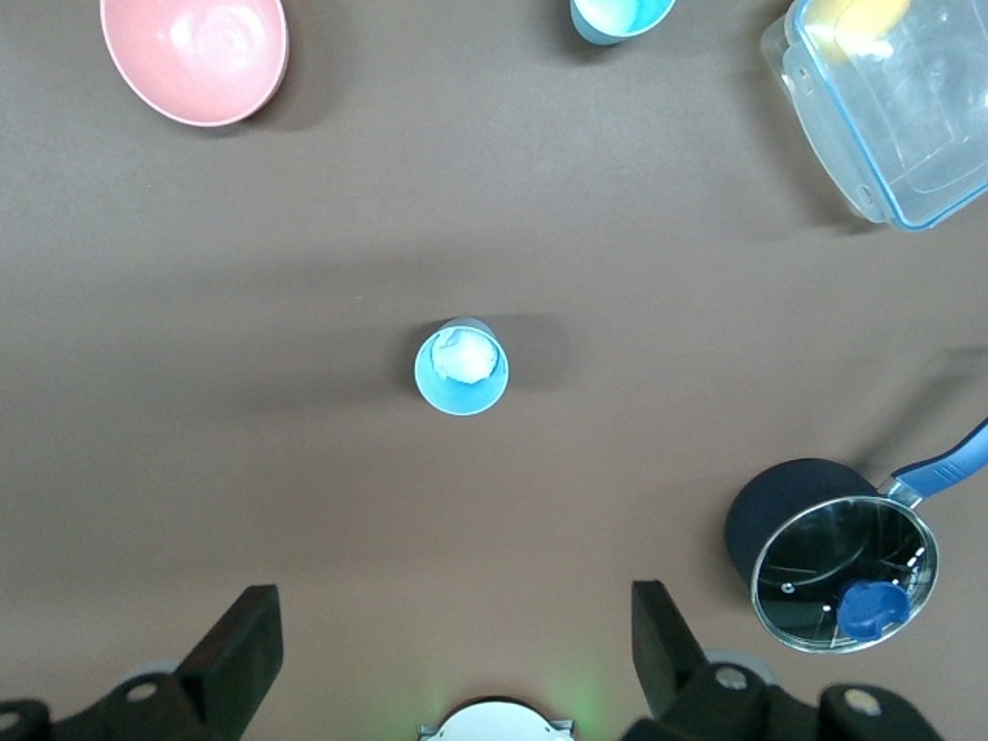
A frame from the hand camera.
> What's the approach distance from the fingertips to the grey-blue cup located at column 460, row 369? Roughly is fine. Use a full sentence.
The fingertips would come level with the grey-blue cup located at column 460, row 369 after a forward move of 0.39 metres.
> Should the arm shift up or down, in the image from its camera, to be aimed at the grey-blue cup located at column 460, row 369? Use a full sentence.
Seen from the hand camera, aiming at the grey-blue cup located at column 460, row 369 calls for a shift up.
